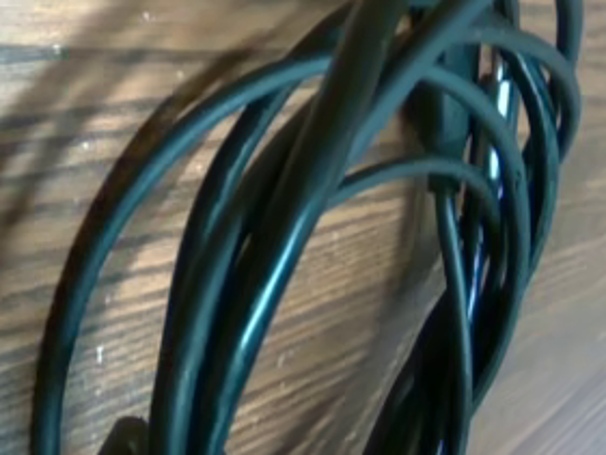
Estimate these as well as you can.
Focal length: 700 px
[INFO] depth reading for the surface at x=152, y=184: 11 cm
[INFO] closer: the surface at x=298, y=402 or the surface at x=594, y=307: the surface at x=298, y=402
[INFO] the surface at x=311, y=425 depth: 17 cm
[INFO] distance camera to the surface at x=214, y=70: 11 cm
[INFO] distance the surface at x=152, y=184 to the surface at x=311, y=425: 8 cm
